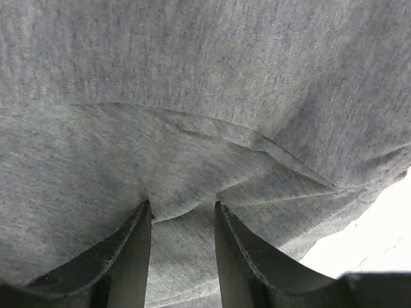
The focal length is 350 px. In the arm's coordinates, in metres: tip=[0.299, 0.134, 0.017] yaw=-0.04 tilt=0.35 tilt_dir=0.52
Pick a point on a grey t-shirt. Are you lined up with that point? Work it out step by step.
Grey t-shirt: at (170, 55)
Where the gripper would land: (181, 211)
Gap right in the image ≈ -0.002 m
Gap up in the image ≈ 0.068 m
Image right, in the arm's axes = (cos(yaw), sin(yaw)) = (cos(-0.04), sin(-0.04)) = (0.999, -0.040)
Image up, in the arm's axes = (-sin(yaw), cos(yaw)) = (0.040, 0.999)
Move = gap right · image right + gap up · image up = -0.002 · (0.999, -0.040) + 0.068 · (0.040, 0.999) = (0.001, 0.068) m
Target = tip + move = (0.299, 0.134) + (0.001, 0.068) = (0.300, 0.202) m
Distance to move = √(0.001² + 0.068²) = 0.068 m
Lined up (within 0.02 m)? 0.068 ≥ 0.02, so no
